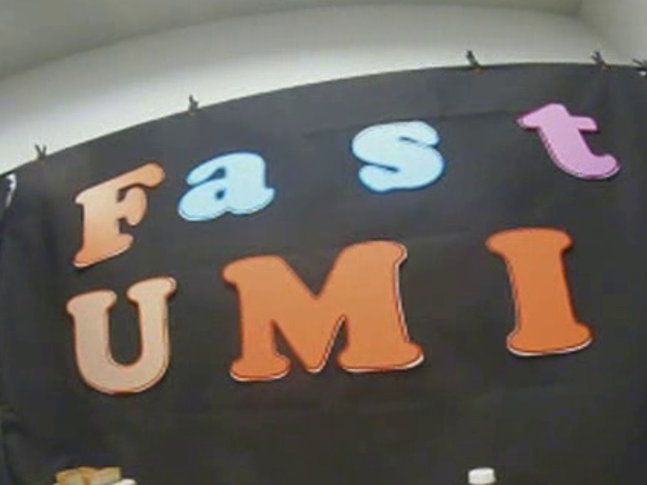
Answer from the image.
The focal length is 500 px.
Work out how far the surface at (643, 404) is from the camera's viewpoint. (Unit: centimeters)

67.7 cm

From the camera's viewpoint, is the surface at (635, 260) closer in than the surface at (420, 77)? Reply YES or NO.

YES

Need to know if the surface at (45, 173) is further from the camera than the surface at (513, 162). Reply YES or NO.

YES

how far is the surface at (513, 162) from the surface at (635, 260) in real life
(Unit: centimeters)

30.4 cm

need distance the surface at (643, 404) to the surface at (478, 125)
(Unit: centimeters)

66.2 cm

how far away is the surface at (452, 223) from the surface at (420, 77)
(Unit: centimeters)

40.8 cm

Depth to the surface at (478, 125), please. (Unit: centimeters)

94.3 cm

